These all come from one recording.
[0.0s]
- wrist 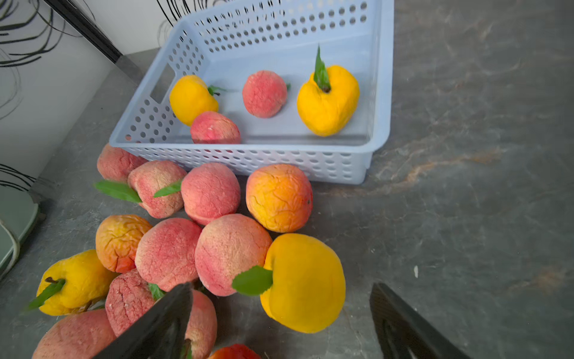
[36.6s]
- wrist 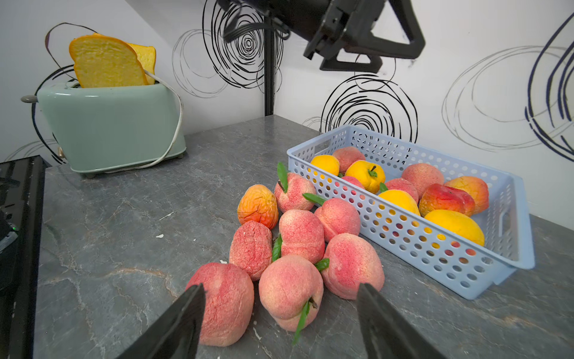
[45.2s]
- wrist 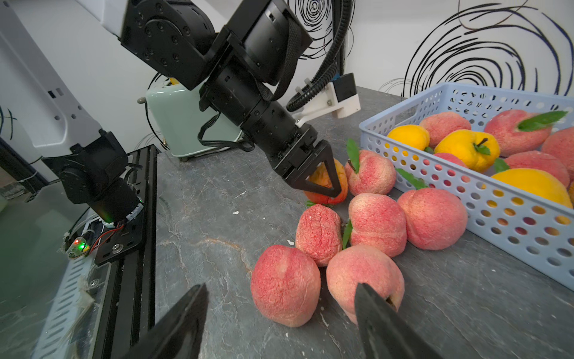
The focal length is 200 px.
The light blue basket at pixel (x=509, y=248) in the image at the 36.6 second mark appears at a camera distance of 24.5 centimetres.
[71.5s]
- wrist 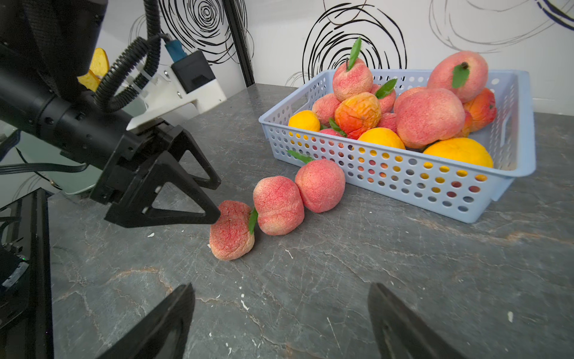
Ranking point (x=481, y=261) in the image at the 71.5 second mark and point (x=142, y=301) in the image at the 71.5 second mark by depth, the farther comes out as point (x=142, y=301) in the image at the 71.5 second mark.
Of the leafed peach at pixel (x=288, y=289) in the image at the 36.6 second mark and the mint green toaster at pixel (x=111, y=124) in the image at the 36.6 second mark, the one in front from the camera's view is the leafed peach.
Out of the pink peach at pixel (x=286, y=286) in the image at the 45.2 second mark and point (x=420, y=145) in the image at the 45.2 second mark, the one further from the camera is point (x=420, y=145) in the image at the 45.2 second mark.
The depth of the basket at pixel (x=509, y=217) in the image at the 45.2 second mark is 21.3 centimetres.
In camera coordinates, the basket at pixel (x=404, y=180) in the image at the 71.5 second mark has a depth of 25.3 centimetres.
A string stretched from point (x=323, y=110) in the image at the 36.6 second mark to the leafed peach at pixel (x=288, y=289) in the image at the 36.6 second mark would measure 65.9 centimetres.
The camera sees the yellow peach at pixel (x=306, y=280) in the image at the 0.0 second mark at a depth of 14.3 centimetres.
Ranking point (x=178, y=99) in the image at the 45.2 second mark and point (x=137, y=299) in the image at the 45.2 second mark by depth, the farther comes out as point (x=178, y=99) in the image at the 45.2 second mark.
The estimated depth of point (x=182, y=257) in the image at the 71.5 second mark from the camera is 28.6 centimetres.
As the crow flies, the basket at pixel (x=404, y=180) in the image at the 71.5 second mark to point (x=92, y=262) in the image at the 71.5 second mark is 46.8 centimetres.
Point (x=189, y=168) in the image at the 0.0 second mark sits 30.0 centimetres from the camera.
